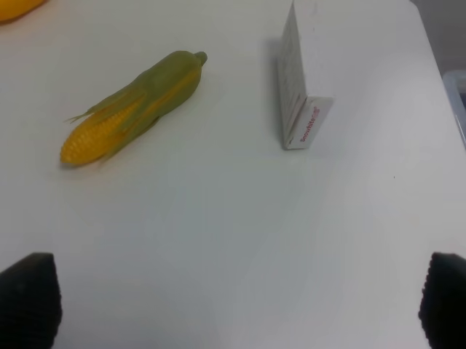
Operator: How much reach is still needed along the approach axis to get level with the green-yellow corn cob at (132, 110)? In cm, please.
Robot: 34.4
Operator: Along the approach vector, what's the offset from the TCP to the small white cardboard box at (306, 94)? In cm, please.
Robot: 30.9
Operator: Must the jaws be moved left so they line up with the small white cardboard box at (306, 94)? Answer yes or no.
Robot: no
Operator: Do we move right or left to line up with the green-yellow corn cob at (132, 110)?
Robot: left
